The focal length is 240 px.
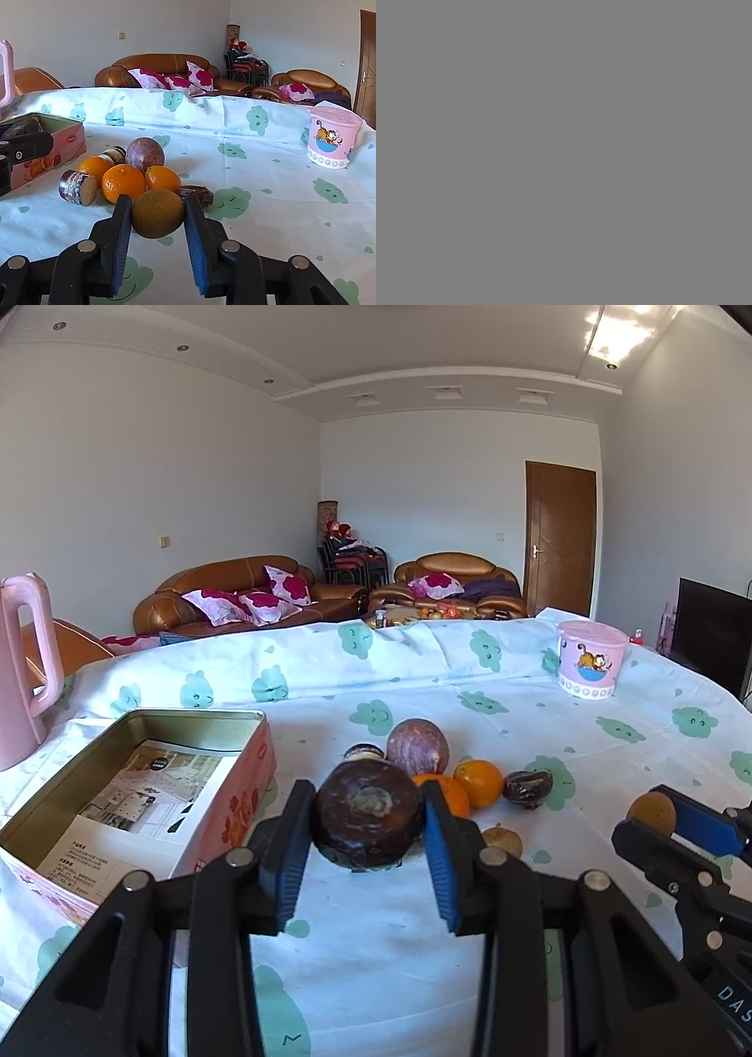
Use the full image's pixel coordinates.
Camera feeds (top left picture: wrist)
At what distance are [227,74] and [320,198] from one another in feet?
12.995

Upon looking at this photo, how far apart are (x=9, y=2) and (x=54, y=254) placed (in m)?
2.521

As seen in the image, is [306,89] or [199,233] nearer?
[199,233]

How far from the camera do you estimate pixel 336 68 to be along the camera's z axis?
3215mm

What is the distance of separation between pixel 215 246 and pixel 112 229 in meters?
0.038

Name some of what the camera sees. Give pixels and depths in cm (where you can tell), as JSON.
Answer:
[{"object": "date", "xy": [199, 192]}, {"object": "purple fruit", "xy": [145, 154], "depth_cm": 26.2}, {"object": "brown fruit", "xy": [158, 213], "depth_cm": 10.4}]

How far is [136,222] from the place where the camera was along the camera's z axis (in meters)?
0.104

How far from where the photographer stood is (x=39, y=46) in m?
1.841

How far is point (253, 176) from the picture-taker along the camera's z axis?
306 mm

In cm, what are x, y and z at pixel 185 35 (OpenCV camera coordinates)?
(0.3, -181.6, 335.3)

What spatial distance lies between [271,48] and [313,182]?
4.222 m

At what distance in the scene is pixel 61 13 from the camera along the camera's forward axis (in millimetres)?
1880

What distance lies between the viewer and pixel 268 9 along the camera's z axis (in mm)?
3581

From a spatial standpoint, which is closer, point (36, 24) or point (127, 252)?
point (127, 252)

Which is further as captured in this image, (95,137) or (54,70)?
(54,70)

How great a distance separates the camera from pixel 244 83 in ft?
11.414

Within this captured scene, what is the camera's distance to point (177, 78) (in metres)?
2.694

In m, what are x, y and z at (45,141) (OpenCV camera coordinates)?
(-0.102, -0.007, 0.146)
